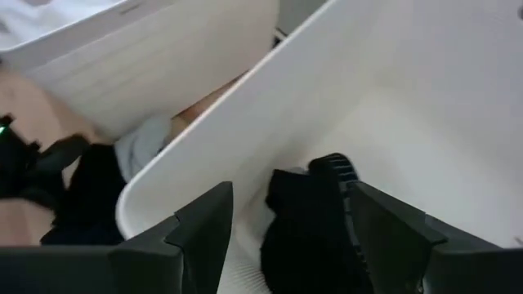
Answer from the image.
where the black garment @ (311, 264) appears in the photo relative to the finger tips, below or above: below
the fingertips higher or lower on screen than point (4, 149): lower
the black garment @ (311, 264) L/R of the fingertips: right
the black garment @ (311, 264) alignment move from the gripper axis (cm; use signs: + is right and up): (3.5, -14.4)
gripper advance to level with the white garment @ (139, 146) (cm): 24.3
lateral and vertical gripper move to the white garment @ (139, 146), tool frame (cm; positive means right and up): (-18.4, -6.9)
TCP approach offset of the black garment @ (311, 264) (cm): 10.8
